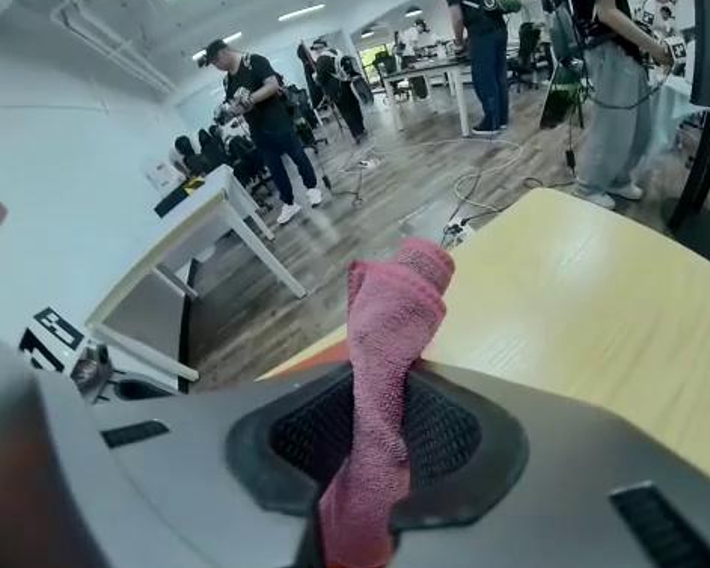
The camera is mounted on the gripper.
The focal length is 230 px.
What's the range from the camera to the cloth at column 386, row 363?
The depth is 9.1 centimeters.
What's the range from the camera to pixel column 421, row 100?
The depth is 325.6 centimeters.
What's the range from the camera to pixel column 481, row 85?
The depth is 128.6 centimeters.
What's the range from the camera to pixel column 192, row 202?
The depth is 99.6 centimeters.
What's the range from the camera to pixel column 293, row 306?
The depth is 139.1 centimeters.
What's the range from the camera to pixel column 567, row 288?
The depth is 17.5 centimeters.
